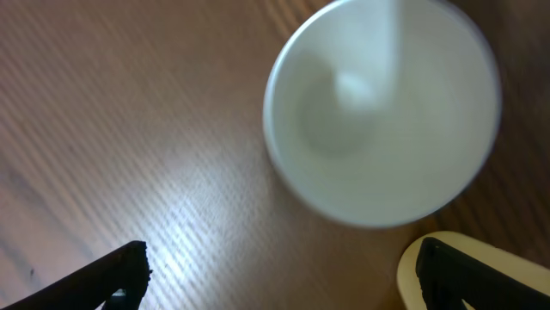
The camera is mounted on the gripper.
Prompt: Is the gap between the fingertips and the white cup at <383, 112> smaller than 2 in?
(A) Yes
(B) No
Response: B

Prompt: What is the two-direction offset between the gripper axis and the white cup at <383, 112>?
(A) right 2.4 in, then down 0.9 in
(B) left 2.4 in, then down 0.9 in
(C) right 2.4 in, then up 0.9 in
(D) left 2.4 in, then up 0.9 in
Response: C

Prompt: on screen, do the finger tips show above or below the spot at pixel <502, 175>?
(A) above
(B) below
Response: B

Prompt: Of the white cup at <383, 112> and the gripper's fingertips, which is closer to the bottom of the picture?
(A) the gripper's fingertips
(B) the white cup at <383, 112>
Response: A

